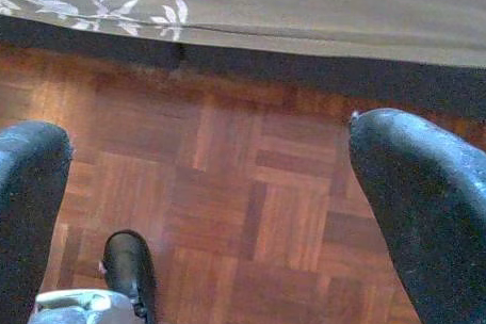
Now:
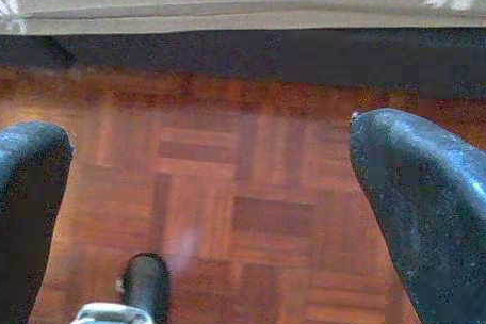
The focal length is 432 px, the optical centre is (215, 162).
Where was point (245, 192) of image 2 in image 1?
[338, 207]
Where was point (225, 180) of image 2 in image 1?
[319, 194]
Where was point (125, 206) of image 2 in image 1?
[218, 211]
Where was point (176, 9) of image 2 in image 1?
[347, 35]
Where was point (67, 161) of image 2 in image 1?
on the gripper
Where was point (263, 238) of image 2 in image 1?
[352, 253]
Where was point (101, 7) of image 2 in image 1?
[270, 26]
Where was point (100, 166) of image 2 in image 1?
[196, 170]
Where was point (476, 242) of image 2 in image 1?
on the gripper
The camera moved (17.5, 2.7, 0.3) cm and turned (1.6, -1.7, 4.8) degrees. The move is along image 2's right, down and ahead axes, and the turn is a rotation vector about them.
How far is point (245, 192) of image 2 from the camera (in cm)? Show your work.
In image 1: (338, 207)
Lens distortion: small
Corrected for the turn = (338, 207) rotated by (-1.6, 1.7, -4.8) degrees = (356, 209)
Shift in x = 356 - 245 = 111 px
Pixels from centre = 356 - 215 = 141 px
Depth = (focal length · move right - pixels from centre · move ahead) / shift = (432 · 17.5 - 141 · 0.3) / 111 = (7560 - 42.3) / 111 = 7517.7 / 111 = 67.7 cm
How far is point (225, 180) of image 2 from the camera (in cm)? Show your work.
In image 1: (319, 194)
Lens distortion: small
Corrected for the turn = (319, 194) rotated by (-1.6, 1.7, -4.8) degrees = (336, 197)
Shift in x = 336 - 225 = 111 px
Pixels from centre = 336 - 215 = 121 px
Depth = (focal length · move right - pixels from centre · move ahead) / shift = (432 · 17.5 - 121 · 0.3) / 111 = (7560 - 36.3) / 111 = 7523.7 / 111 = 67.8 cm
